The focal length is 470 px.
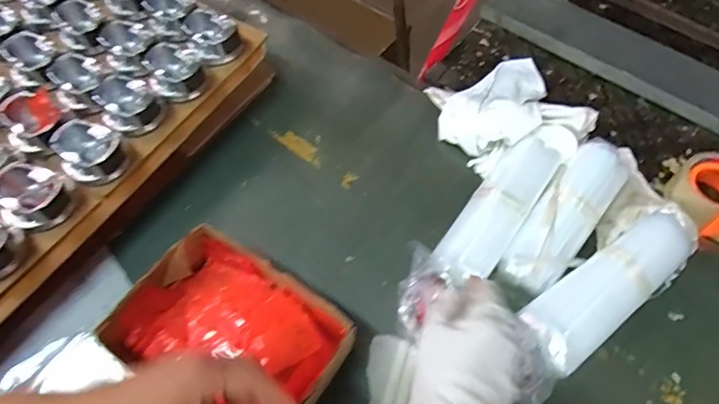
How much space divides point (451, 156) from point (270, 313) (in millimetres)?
319

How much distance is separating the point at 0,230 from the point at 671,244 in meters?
0.731

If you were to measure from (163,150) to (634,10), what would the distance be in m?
0.765

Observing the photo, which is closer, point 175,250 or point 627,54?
point 175,250

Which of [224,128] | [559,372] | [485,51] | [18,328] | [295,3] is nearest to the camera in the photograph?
[559,372]

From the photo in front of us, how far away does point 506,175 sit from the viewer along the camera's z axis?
1.908 ft

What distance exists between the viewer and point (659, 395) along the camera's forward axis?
495 mm

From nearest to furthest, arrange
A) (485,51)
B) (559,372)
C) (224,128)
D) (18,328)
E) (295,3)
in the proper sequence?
(559,372) → (18,328) → (224,128) → (485,51) → (295,3)

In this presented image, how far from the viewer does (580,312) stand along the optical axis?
499 millimetres

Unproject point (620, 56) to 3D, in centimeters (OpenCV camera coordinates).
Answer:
(38.6, -21.5, 70.4)

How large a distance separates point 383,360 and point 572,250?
0.252 m

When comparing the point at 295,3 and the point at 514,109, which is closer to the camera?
the point at 514,109

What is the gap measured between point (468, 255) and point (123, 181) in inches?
16.28

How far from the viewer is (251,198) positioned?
62.6 centimetres

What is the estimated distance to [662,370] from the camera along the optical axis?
0.509 meters

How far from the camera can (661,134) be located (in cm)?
67.1

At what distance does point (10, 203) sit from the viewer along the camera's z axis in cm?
52.1

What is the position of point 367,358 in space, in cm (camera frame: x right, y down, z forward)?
(0.9, 17.3, 52.1)

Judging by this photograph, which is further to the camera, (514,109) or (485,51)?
(485,51)

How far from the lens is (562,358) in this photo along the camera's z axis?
1.581ft

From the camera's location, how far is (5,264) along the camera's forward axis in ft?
1.592

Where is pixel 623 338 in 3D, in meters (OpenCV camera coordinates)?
(0.297, 0.154, 0.528)

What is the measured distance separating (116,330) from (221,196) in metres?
0.219
